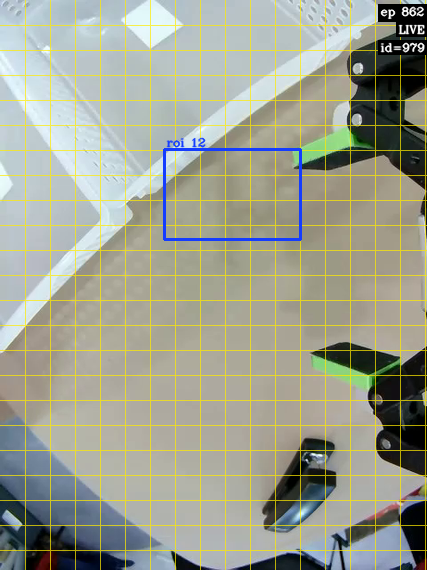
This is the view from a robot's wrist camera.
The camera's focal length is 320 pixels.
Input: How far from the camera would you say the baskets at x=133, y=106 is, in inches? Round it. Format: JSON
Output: {"estimate_in": 9}
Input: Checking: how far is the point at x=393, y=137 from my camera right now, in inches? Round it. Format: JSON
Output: {"estimate_in": 3}
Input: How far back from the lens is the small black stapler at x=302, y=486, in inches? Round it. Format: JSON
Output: {"estimate_in": 9}
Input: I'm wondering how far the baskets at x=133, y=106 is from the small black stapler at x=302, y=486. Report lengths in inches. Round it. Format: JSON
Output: {"estimate_in": 14}
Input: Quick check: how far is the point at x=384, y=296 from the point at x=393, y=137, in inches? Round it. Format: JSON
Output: {"estimate_in": 8}
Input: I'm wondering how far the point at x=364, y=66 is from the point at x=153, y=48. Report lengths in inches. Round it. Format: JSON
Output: {"estimate_in": 8}
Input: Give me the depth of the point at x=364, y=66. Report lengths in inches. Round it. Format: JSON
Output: {"estimate_in": 3}
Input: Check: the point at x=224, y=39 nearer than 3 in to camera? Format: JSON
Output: {"estimate": false}
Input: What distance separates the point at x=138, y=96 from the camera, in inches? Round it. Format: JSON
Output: {"estimate_in": 9}
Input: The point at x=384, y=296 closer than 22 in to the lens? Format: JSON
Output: {"estimate": true}
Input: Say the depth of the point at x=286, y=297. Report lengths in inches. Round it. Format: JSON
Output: {"estimate_in": 10}
